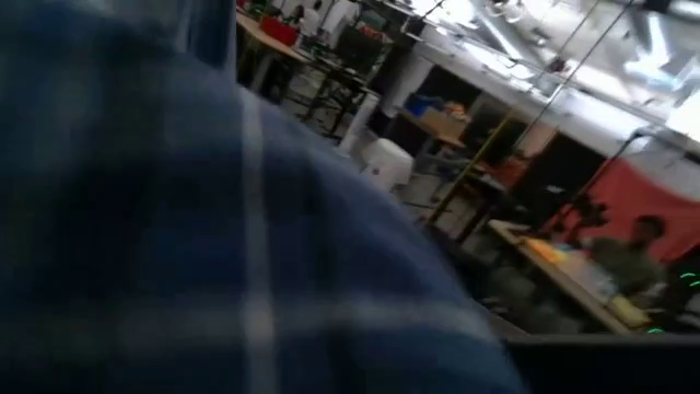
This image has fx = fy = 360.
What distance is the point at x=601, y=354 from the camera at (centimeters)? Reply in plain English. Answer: The camera is separated from the point at x=601, y=354 by 3.5 centimeters.
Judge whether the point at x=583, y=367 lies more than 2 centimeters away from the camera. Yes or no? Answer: yes
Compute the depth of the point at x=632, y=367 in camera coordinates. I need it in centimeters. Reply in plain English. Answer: The distance between the lens and the point at x=632, y=367 is 3.6 centimeters.
